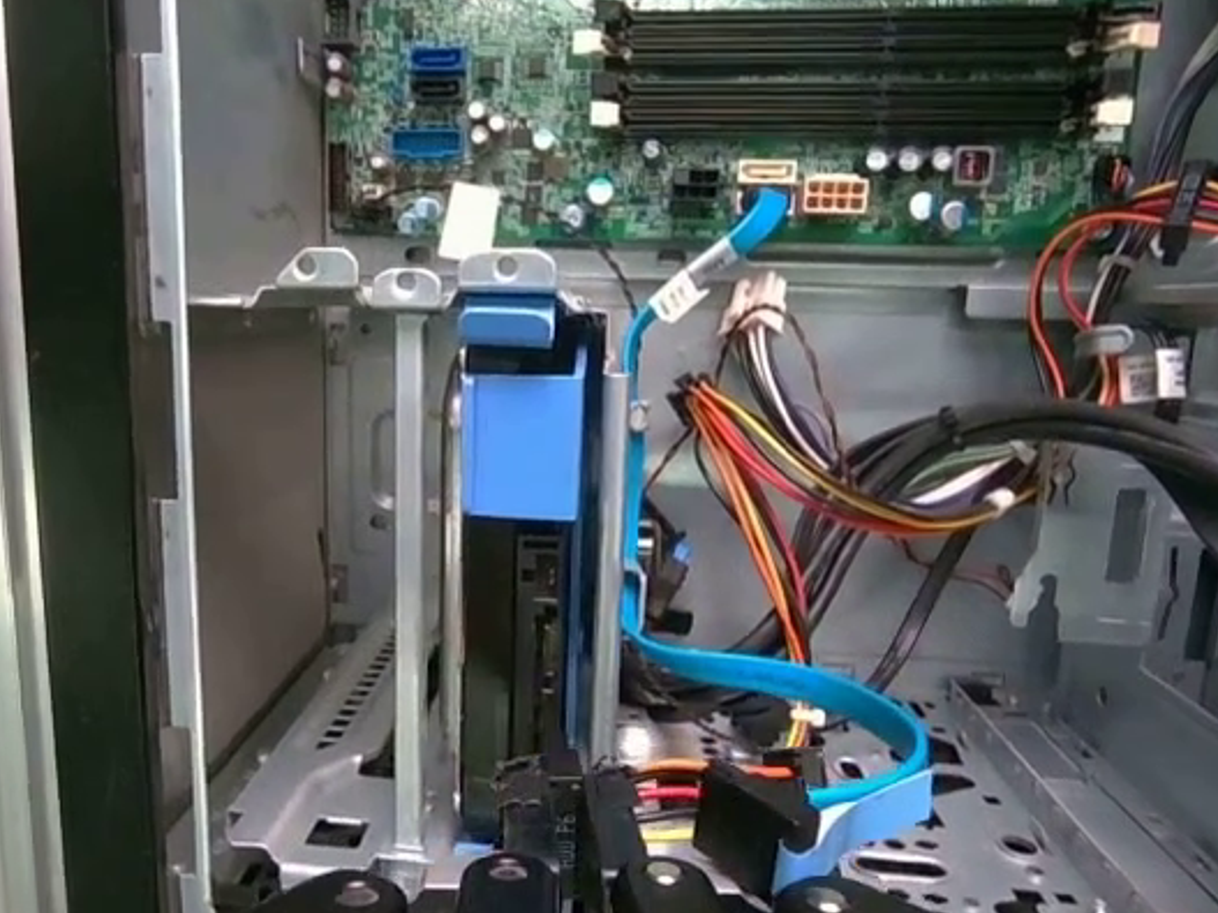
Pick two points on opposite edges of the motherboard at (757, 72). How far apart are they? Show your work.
Physical size ≈ 24.0 cm
Endpoints: (320, 72), (1135, 72)
Size in the image = 1135 - 320 = 815 px
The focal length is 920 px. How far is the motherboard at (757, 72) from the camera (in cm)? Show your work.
Depth = focal length × physical size / size in the image = 920 × 24.0 / 815 = 27.1 cm
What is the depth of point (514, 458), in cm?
16.8
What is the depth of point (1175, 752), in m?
0.241
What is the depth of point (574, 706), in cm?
18.2
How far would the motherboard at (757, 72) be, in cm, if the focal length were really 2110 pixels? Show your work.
Depth = focal length × physical size / size in the image = 2110 × 24.0 / 815 = 62.1 cm
